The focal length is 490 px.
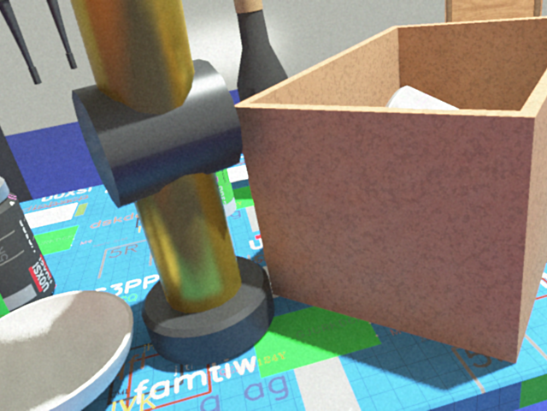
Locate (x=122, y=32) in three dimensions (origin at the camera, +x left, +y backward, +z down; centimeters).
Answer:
(8.1, -26.8, -9.3)

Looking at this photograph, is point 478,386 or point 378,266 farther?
point 378,266

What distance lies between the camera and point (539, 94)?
0.267 m

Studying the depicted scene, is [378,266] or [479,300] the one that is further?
[378,266]

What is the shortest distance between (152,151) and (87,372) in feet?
0.628

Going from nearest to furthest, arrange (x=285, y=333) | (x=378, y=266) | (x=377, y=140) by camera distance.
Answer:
(x=377, y=140) → (x=378, y=266) → (x=285, y=333)

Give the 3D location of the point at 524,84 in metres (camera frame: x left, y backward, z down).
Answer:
(-0.264, -0.499, -0.128)

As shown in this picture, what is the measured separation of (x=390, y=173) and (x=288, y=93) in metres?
0.130

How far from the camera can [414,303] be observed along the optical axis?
1.117ft

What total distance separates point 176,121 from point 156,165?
30mm

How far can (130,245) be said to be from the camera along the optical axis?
55.7 cm

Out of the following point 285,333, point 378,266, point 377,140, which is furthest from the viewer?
point 285,333

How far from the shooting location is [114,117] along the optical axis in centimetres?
28.9

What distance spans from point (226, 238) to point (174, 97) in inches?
4.48

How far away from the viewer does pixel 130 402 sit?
0.349m

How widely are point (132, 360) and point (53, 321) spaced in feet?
0.270

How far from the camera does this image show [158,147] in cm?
29.8

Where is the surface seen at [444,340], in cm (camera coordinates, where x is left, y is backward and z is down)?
(-12.2, -34.0, 9.6)

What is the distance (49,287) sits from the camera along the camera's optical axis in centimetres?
48.2

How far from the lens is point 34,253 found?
1.528ft

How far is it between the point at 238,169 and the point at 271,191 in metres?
0.342

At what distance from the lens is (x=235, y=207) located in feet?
1.937
